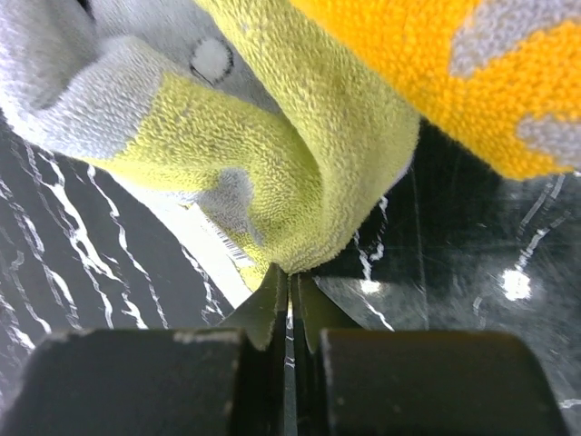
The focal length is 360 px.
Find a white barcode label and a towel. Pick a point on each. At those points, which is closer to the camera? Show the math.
White barcode label: pixel (241, 259), depth ≈ 13.9 cm
Towel: pixel (488, 68), depth ≈ 5.5 cm
Compare the depths: 5.5 < 13.9
Closer: towel
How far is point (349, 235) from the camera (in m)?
0.116
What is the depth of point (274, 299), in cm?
9.9
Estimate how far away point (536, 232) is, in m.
0.108
